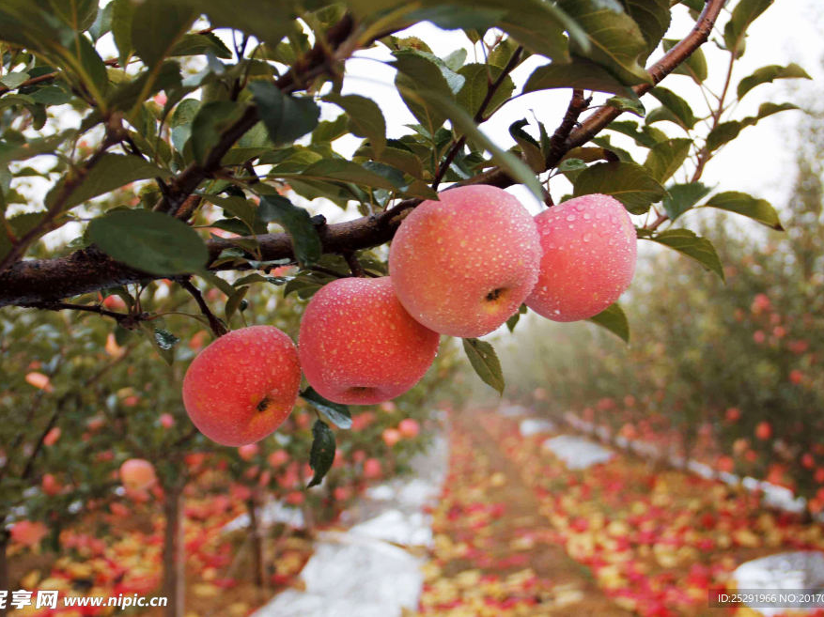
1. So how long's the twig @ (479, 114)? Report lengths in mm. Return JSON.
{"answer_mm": 89}
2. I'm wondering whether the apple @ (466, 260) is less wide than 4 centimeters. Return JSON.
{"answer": false}
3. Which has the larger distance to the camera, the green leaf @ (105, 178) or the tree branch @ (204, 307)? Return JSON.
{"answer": "tree branch"}
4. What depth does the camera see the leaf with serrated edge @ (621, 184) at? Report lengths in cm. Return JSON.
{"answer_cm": 43.6}
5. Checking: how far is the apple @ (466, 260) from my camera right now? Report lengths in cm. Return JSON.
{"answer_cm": 35.8}
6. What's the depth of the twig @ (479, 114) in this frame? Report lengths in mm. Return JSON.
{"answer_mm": 389}
